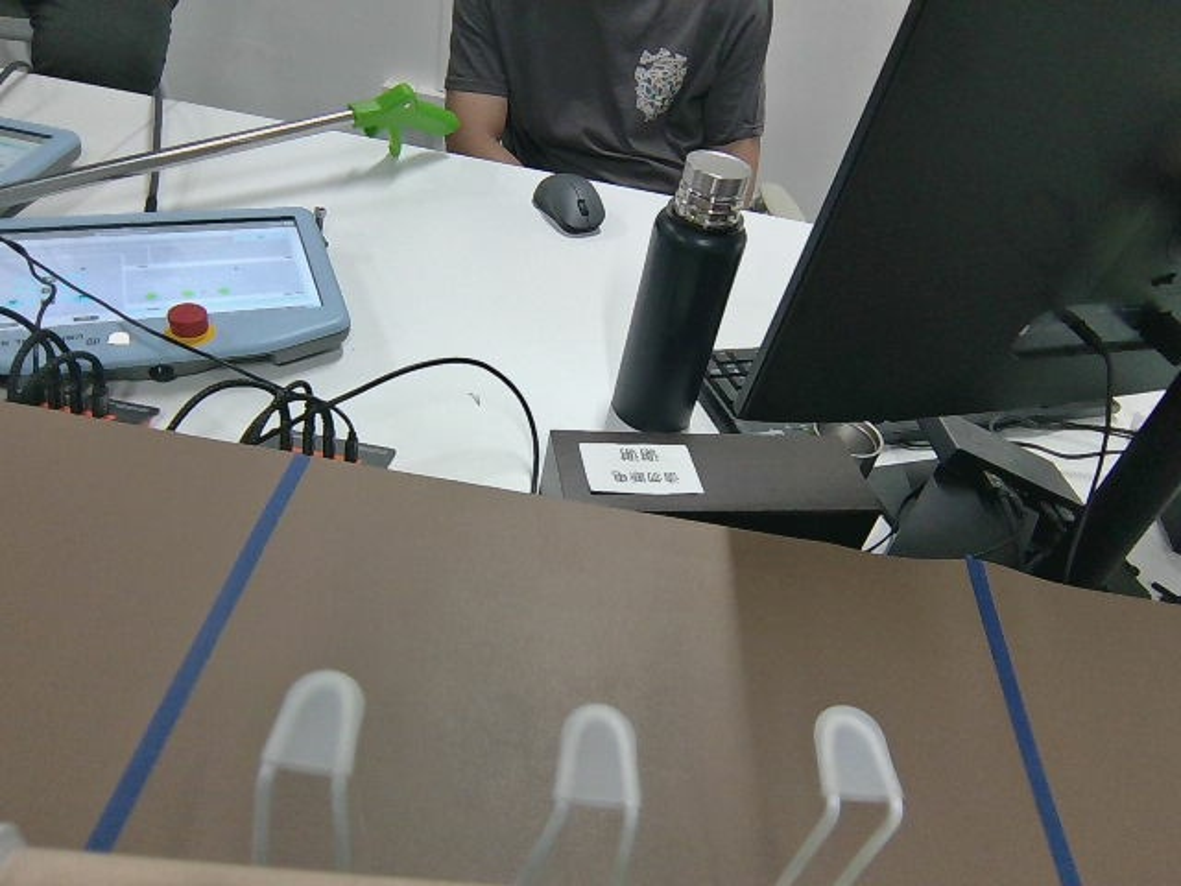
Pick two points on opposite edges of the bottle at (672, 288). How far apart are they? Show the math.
Physical span ≈ 6.6 cm
Endpoints: (641, 279), (723, 304)
Span in pixels = sqrt((723 - 641)^2 + (304 - 279)^2) = 86 px
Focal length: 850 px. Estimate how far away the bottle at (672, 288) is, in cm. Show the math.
Distance from the camera = focal length * physical span / span in pixels = 850 * 6.6 / 86 = 65.2 cm
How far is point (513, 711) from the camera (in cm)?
39.0
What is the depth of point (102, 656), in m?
0.375
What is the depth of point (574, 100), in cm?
124.9
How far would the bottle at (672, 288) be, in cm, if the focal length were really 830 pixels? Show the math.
Distance from the camera = focal length * physical span / span in pixels = 830 * 6.6 / 86 = 63.7 cm
